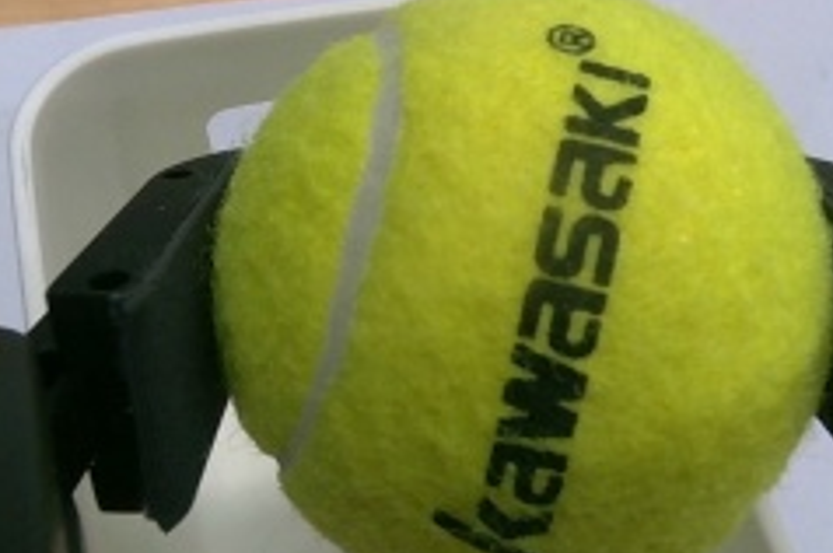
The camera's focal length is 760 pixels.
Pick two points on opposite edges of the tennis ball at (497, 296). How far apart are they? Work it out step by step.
Physical span ~ 6.6 cm
Opposite edges: (222, 331), (830, 256)
Apparent span = sqrt((830 - 222)**2 + (331 - 256)**2) = 613 px
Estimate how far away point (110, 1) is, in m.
0.281
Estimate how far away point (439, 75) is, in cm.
7.3
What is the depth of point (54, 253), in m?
0.123
